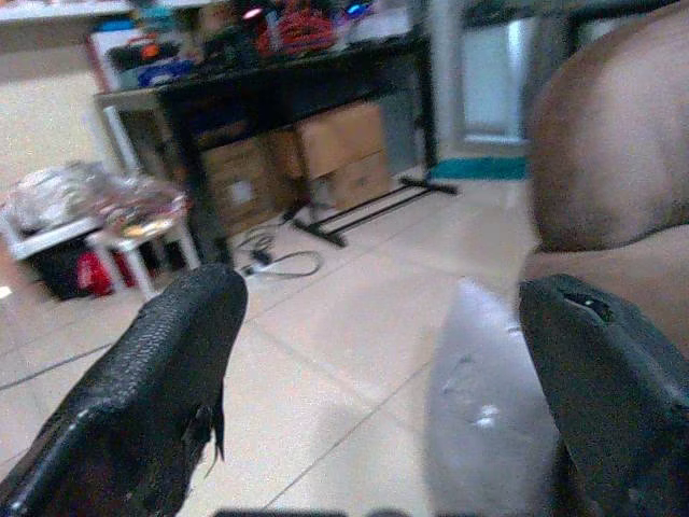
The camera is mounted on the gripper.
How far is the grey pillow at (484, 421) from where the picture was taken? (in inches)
Maybe 20.8 in.
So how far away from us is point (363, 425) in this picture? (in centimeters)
93.0 cm or so.
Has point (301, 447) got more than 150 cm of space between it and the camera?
no
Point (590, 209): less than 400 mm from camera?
no
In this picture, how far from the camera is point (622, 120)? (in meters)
0.657 m from the camera.
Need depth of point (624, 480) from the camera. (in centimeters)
6.7 cm or so.
